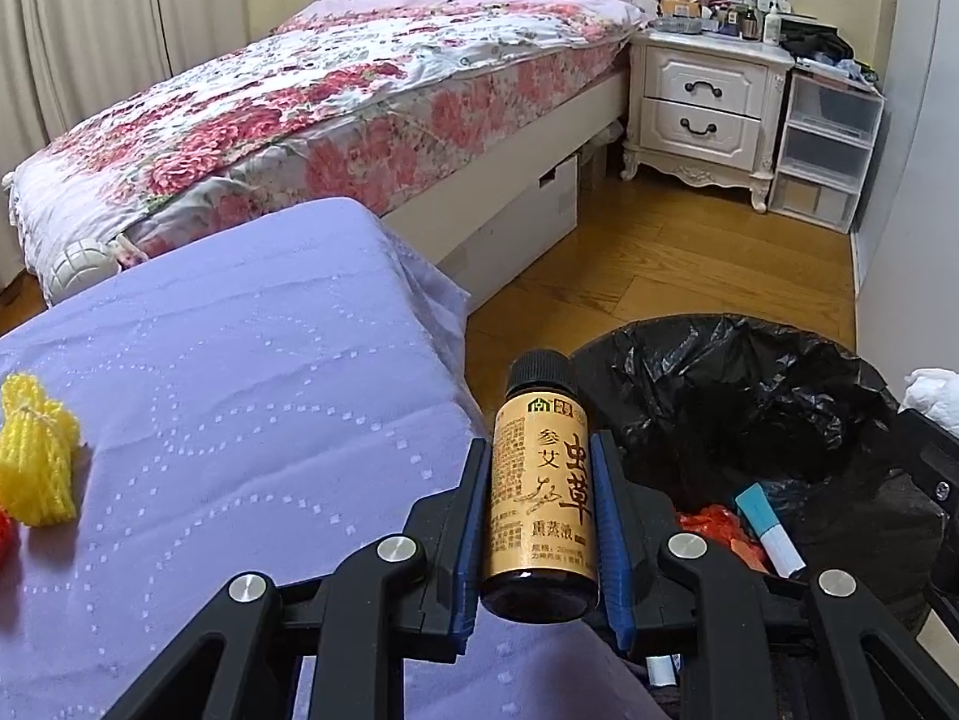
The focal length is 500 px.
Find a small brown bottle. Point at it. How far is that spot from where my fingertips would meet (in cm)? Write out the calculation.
Where the fingertips would meet: at (539, 460), depth ≈ 13.1 cm
Small brown bottle: at (539, 559), depth ≈ 8.6 cm
Ahead = object depth - fingertip depth = 8.6 - 13.1 = -4.5 cm
Right of the fingertips ≈ 0.0 cm
Down from the fingertips ≈ 0.8 cm
Distance = √(ahead² + right² + down²) = √((-4.5)² + 0.0² + 0.8²) = 4.6 cm
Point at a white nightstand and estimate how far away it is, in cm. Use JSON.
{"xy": [706, 94], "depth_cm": 141.3}
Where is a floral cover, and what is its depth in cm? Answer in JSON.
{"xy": [368, 97], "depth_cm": 67.3}
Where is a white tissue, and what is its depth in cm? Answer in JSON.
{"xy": [949, 402], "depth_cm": 10.8}
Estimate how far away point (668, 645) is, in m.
0.06
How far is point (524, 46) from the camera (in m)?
0.97
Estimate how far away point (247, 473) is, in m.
0.17
